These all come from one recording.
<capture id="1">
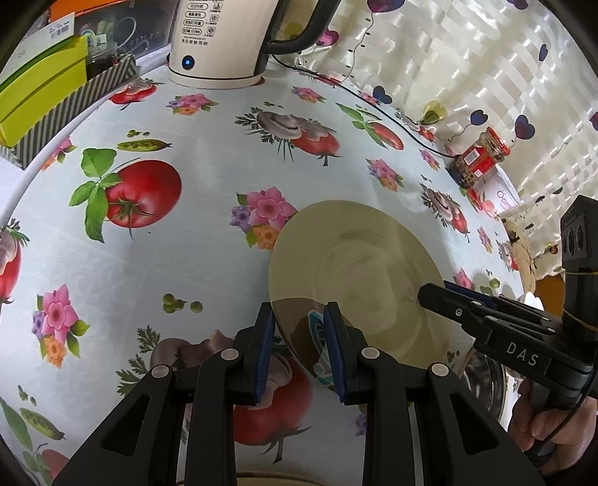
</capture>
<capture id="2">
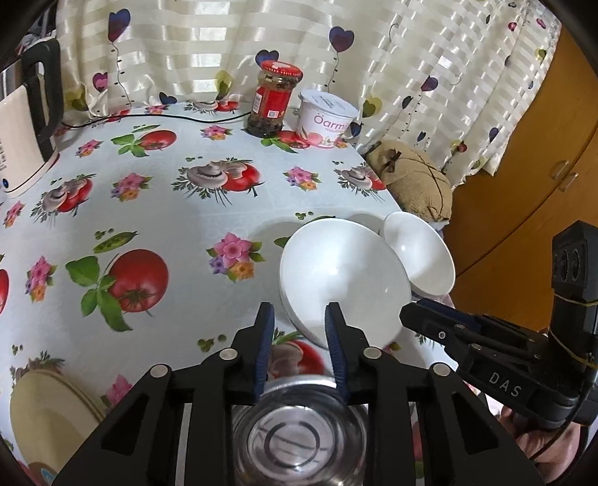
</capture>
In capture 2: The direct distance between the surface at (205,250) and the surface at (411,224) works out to 24.0 centimetres.
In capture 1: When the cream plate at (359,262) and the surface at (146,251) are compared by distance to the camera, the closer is the surface at (146,251).
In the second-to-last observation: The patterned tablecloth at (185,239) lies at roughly 14.3 centimetres from the camera.
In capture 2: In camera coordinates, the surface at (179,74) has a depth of 31.8 centimetres.
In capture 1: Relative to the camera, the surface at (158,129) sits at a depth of 17.8 centimetres.
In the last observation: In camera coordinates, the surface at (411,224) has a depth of 26.6 centimetres.
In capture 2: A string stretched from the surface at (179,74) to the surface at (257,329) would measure 47.9 centimetres.
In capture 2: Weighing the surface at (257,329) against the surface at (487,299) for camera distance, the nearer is the surface at (257,329).
